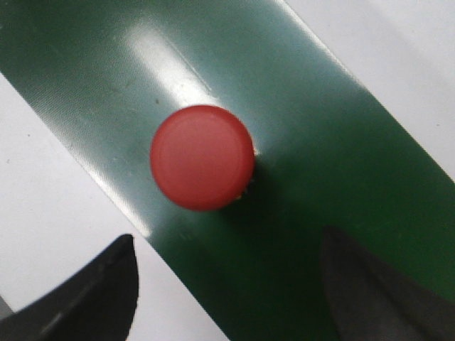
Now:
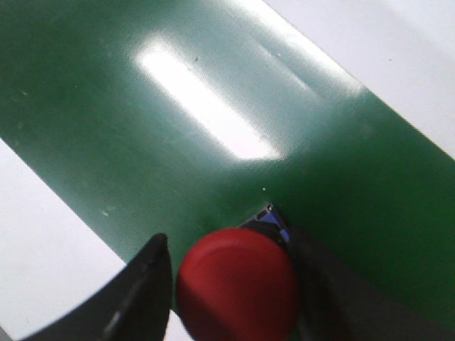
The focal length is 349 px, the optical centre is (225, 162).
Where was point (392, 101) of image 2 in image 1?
[438, 161]
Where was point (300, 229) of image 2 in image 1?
on the gripper
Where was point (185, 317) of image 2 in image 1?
on the gripper
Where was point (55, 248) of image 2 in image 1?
hidden
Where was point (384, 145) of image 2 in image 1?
[451, 220]
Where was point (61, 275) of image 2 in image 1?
hidden
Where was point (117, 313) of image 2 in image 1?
on the gripper
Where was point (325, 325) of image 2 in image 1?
on the gripper
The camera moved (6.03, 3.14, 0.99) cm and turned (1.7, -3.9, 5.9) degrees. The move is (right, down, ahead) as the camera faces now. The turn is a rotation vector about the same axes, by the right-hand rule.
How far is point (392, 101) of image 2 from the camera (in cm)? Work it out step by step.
Same point in image 1: (438, 161)
Lens distortion: small
With the camera's turn undone = (438, 161) rotated by (-1.7, 3.9, -5.9) degrees = (471, 147)
Parallax in x = 471 - 392 = 79 px
Pixels from centre = 471 - 225 = 246 px
Depth = (focal length * move right - pixels from centre * move ahead) / parallax = (349 * 6.03 - 246 * 0.99) / 79 = (2104.47 - 243.54) / 79 = 1860.93 / 79 = 23.6 cm
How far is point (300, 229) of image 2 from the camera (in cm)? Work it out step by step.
Same point in image 1: it moves with the camera, so can't triangulate
Depth by eye: about 11.3 cm
